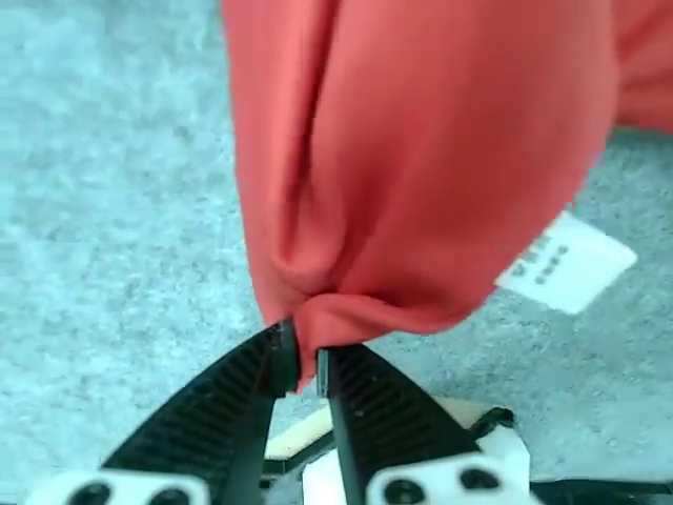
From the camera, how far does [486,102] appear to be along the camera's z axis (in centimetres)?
11.1

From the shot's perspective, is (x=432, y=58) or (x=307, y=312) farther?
(x=307, y=312)

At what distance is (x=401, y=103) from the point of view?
0.365 ft

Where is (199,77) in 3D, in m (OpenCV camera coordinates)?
(-0.030, -0.041, 0.115)

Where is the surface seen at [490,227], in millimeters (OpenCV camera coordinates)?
(44, -6, 127)

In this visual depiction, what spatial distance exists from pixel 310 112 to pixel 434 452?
76mm

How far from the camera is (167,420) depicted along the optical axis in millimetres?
92

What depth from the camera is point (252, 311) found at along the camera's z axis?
0.520 ft

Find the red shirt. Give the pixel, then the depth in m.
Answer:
(421,157), 0.117 m

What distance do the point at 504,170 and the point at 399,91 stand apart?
0.110 ft

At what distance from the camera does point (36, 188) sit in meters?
0.13

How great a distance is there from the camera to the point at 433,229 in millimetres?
125

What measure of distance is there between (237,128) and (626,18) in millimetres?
93

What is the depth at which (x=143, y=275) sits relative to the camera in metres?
0.15

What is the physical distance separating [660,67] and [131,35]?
12.4 centimetres

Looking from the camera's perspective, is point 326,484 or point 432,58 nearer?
point 432,58

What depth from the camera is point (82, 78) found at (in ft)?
0.37

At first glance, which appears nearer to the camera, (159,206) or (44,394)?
(159,206)
